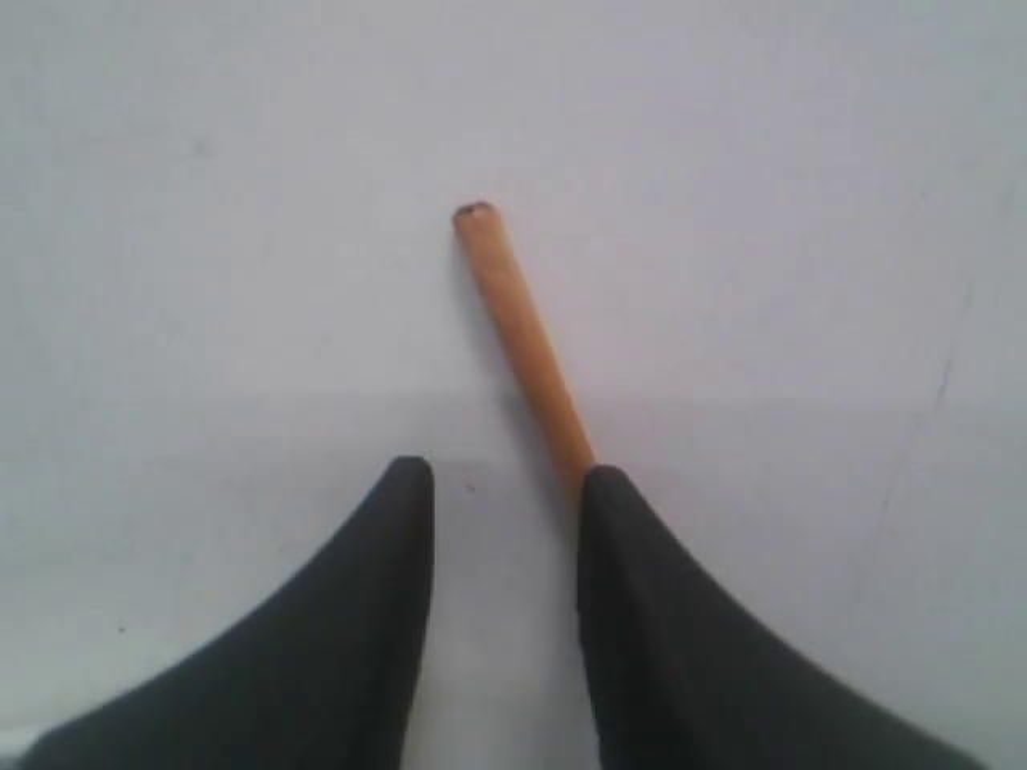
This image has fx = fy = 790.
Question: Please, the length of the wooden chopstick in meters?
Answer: 0.050

